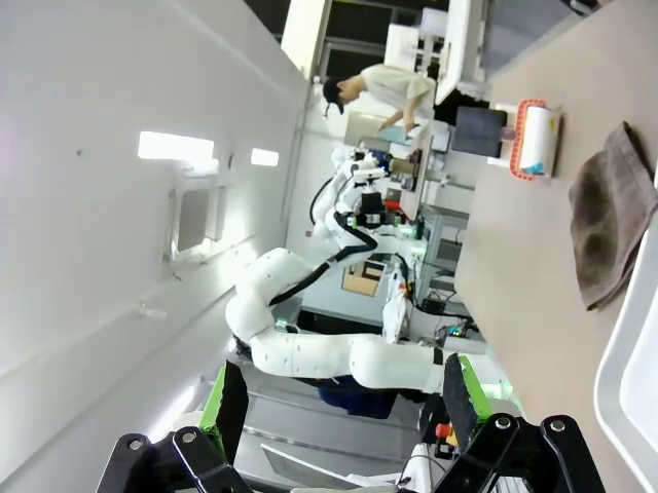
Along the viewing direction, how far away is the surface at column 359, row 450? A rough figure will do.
about 363 cm
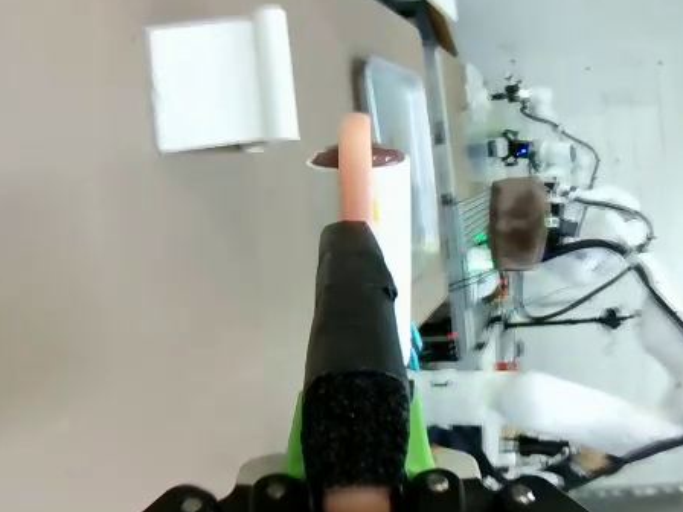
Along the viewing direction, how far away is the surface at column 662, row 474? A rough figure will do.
about 344 cm
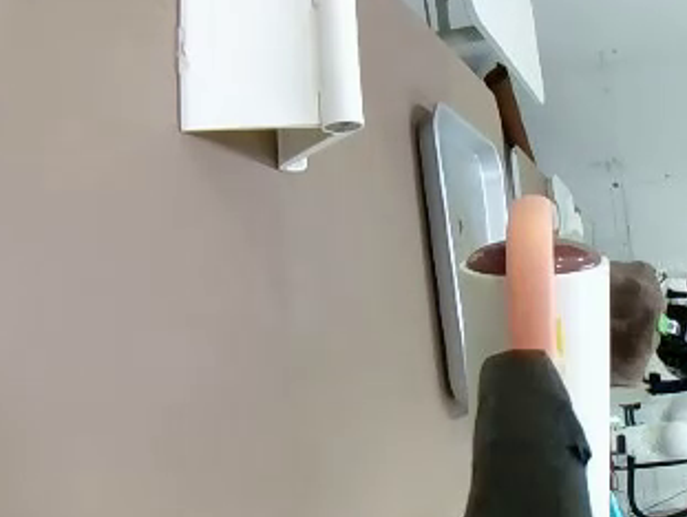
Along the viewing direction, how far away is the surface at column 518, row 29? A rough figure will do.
about 160 cm
